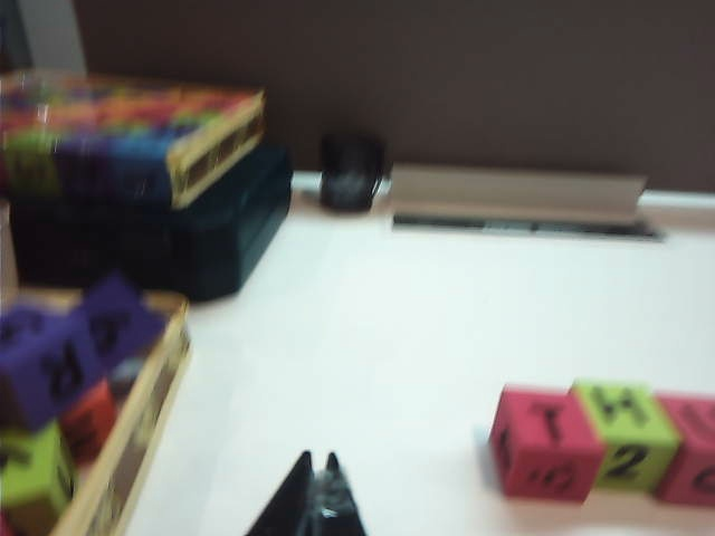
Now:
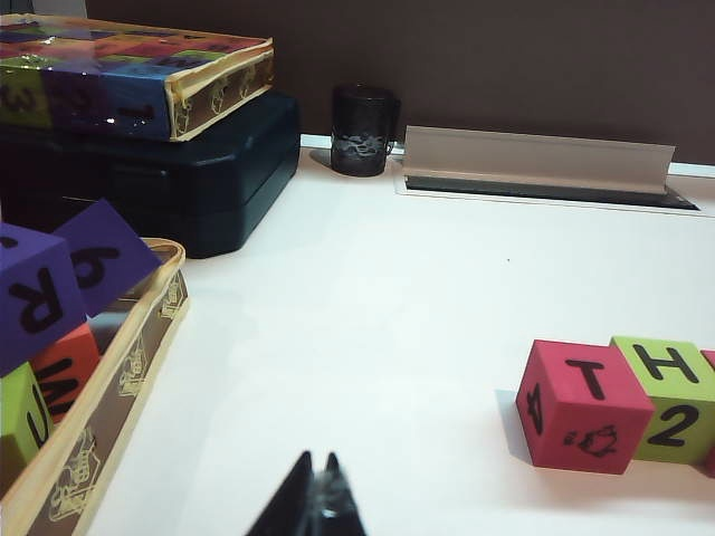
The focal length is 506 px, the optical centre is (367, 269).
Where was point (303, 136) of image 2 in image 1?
[294, 174]
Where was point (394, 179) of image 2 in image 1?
[382, 215]
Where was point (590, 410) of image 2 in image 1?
[547, 454]
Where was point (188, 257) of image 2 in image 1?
[191, 304]
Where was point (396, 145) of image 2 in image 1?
[382, 183]
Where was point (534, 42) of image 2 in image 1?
[508, 87]
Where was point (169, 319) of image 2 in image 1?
[175, 369]
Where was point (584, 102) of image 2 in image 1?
[558, 139]
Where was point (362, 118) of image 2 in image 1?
[349, 163]
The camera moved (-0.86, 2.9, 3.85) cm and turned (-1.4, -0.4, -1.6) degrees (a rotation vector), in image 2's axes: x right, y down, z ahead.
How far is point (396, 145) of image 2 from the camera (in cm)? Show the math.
Match in image 1: (382, 183)
Lens distortion: small
With the camera's turn undone = (382, 183) rotated by (1.4, 0.4, 1.6) degrees = (388, 171)
Disparity in y = 171 - 145 = 26 px
Pixels from centre = 171 - 269 = -98 px
Depth = (focal length * move down - pixels from centre * move ahead) / disparity = (506 * 2.9 - (-98) * 3.85) / 26 = (1467.4 - (-377.3)) / 26 = 1844.7 / 26 = 71.0 cm
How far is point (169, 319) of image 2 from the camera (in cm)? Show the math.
Match in image 1: (175, 369)
Lens distortion: small
With the camera's turn undone = (175, 369) rotated by (1.4, 0.4, 1.6) degrees = (177, 351)
Disparity in y = 351 - 319 = 32 px
Pixels from centre = 351 - 269 = 82 px
Depth = (focal length * move down - pixels from centre * move ahead) / disparity = (506 * 2.9 - 82 * 3.85) / 32 = (1467.4 - 315.7) / 32 = 1151.7 / 32 = 36.0 cm
